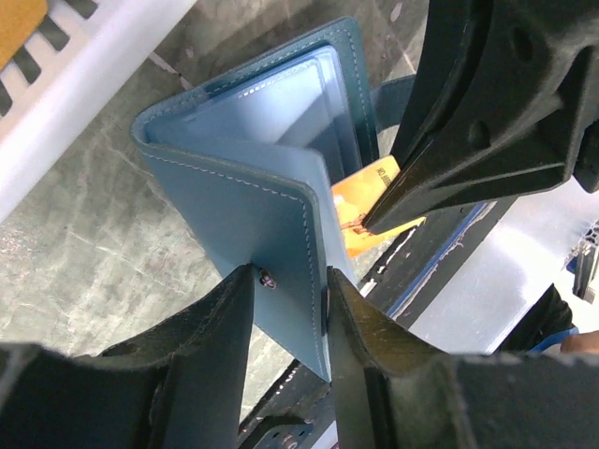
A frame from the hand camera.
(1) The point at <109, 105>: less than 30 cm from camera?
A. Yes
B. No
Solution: A
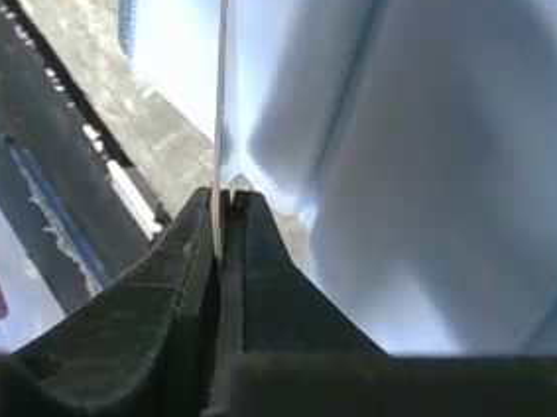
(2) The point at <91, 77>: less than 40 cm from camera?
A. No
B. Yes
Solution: B
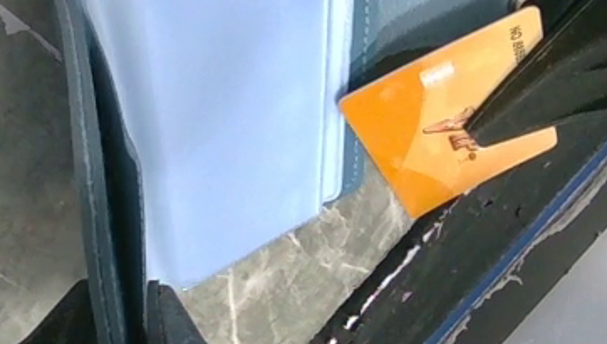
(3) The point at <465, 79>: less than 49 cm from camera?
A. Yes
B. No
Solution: A
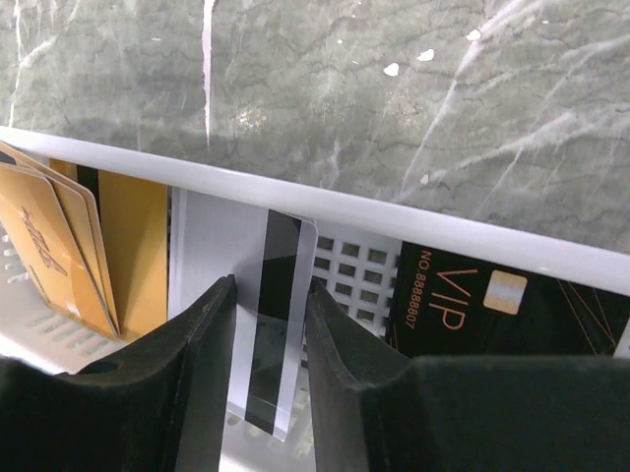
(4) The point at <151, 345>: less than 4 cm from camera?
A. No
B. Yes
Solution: A
